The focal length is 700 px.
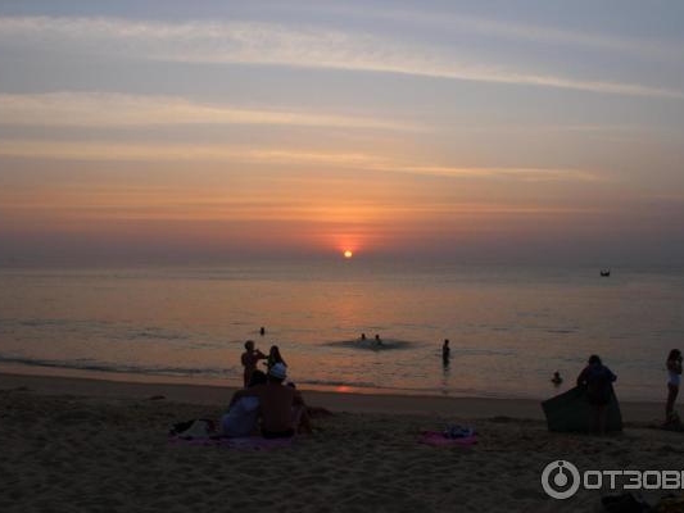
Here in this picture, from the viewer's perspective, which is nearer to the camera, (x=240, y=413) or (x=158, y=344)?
(x=240, y=413)

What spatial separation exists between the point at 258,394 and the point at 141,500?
2.76 m

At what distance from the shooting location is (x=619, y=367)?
31100 millimetres

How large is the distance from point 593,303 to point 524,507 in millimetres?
72825

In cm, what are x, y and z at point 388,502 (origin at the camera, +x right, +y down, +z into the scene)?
(47, 250, 709)

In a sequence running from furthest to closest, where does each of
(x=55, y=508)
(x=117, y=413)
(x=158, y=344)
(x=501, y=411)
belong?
(x=158, y=344)
(x=501, y=411)
(x=117, y=413)
(x=55, y=508)

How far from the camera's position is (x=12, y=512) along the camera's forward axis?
6.58 metres

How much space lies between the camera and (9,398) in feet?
45.8

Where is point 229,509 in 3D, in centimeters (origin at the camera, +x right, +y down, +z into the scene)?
(-110, 246, 679)

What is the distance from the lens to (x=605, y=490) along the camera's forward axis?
7546 millimetres

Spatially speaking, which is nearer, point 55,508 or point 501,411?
point 55,508

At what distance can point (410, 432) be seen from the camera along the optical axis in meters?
10.8

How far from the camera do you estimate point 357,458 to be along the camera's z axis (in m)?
8.79

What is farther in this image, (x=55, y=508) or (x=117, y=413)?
(x=117, y=413)

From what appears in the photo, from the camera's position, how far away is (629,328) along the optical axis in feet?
161

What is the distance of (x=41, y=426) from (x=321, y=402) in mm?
10100

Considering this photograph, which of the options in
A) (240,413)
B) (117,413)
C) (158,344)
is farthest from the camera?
(158,344)

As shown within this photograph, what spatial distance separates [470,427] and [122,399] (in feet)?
28.3

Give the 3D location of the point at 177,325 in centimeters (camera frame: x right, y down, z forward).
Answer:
(-1166, 488, 4972)

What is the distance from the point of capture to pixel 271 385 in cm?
955

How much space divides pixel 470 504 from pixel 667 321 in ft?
175

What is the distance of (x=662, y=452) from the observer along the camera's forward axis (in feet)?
30.3

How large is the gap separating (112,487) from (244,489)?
1.41 metres
